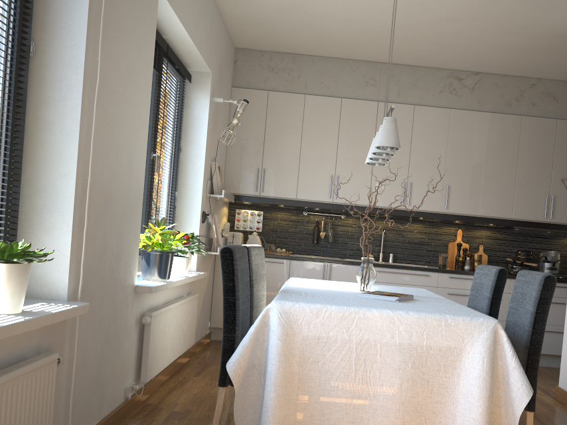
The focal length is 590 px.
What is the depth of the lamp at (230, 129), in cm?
477.2
